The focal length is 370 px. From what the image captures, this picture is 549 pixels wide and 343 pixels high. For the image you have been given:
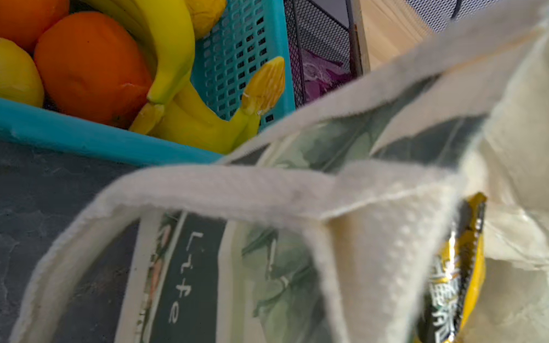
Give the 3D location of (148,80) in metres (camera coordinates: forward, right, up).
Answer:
(0.289, -0.093, 0.060)

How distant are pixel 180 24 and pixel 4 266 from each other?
0.634 feet

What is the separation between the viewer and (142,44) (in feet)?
0.97

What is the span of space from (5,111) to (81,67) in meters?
0.09

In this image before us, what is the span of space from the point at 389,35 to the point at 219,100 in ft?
0.58

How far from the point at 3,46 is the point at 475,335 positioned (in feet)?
1.05

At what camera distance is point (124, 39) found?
282 mm

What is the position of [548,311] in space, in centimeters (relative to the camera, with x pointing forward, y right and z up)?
(17.2, 13.7, -6.5)

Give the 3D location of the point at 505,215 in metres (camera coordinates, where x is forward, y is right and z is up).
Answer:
(0.152, 0.098, -0.018)

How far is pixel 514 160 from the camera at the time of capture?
0.13m

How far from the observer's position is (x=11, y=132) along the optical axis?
0.19 meters

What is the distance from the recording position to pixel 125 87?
277mm

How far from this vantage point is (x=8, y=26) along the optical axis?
256 mm

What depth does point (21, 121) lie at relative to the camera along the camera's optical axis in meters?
0.19

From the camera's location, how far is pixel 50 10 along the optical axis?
0.27 meters

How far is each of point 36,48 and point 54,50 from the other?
0.050ft

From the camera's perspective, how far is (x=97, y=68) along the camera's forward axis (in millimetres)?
267
